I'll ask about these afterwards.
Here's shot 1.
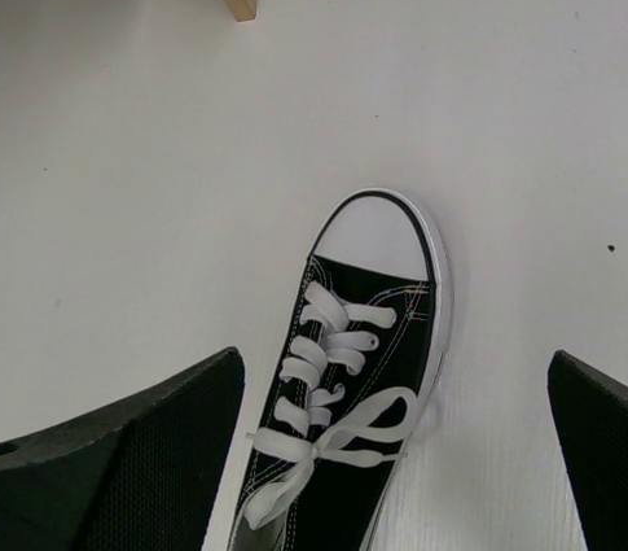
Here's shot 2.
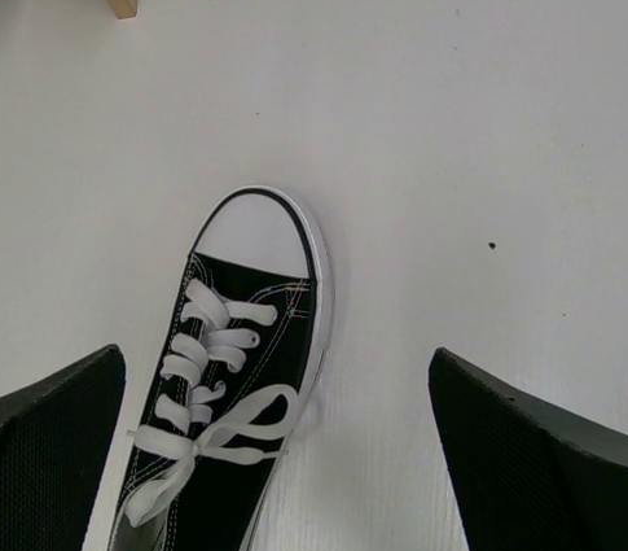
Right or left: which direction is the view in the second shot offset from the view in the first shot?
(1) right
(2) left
1
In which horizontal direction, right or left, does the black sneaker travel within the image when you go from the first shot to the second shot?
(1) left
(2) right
1
